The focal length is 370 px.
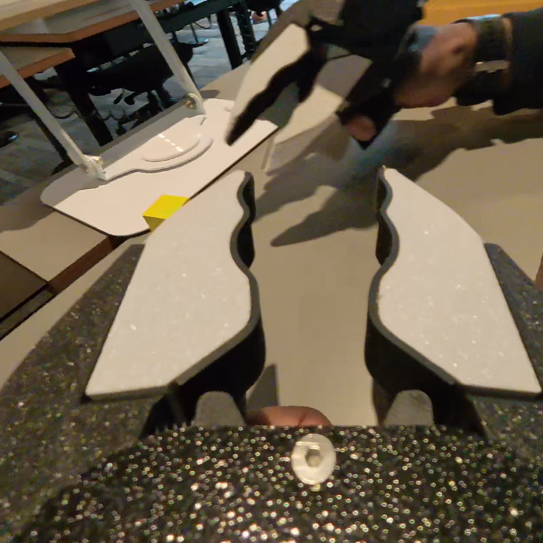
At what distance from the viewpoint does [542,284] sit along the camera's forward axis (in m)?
0.17

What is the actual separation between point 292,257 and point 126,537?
203 millimetres

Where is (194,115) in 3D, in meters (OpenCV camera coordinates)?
(-0.089, -0.188, 0.430)

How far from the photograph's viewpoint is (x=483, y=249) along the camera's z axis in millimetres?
87

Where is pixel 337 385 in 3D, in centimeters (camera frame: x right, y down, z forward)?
(3.4, 5.1, 18.7)

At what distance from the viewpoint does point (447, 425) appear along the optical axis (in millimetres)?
69

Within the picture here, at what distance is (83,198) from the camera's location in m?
0.36

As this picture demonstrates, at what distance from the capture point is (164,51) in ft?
1.28

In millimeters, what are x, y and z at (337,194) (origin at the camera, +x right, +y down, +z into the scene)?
(54, -62, 280)

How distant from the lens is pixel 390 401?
0.574 ft

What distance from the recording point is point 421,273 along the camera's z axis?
0.08 m

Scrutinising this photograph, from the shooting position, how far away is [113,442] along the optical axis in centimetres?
6.4

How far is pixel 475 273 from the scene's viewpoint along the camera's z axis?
8.1cm
